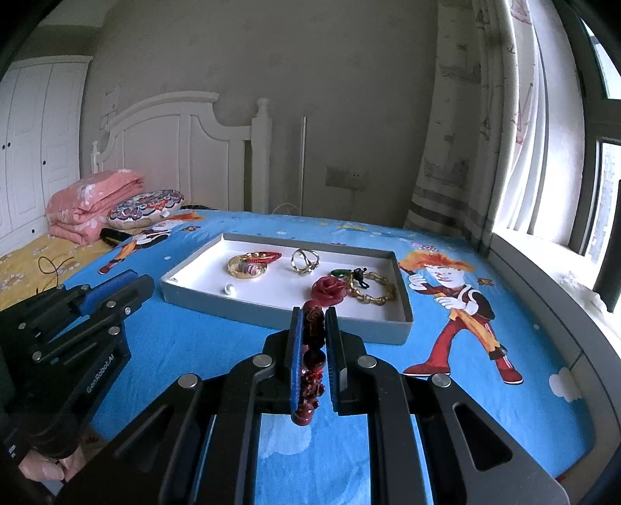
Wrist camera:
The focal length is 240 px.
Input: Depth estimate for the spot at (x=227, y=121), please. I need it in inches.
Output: 38.4
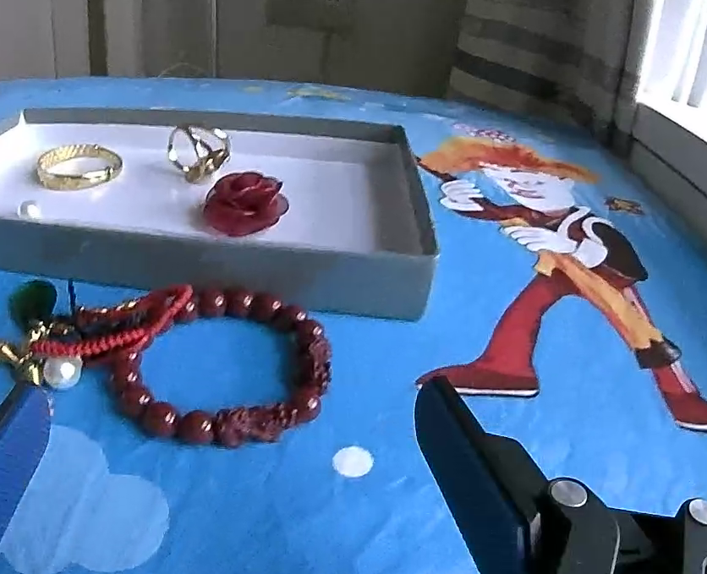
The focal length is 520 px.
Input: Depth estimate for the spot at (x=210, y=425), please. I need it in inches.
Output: 6.2
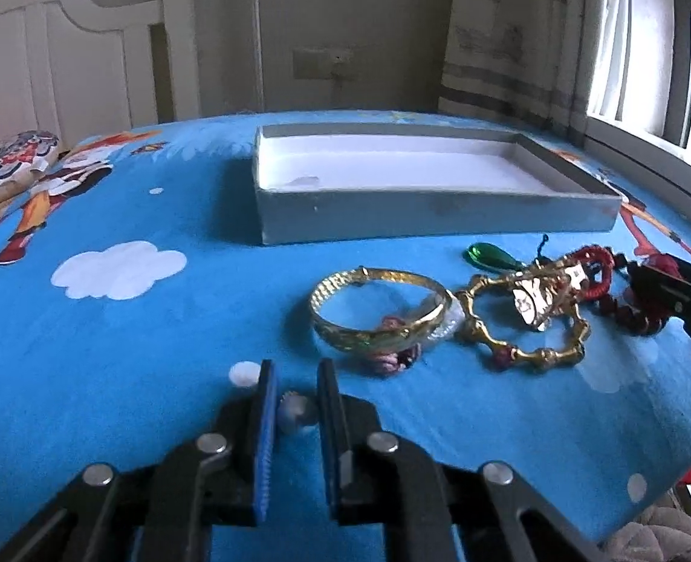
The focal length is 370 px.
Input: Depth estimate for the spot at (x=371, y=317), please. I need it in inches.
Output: 6.6
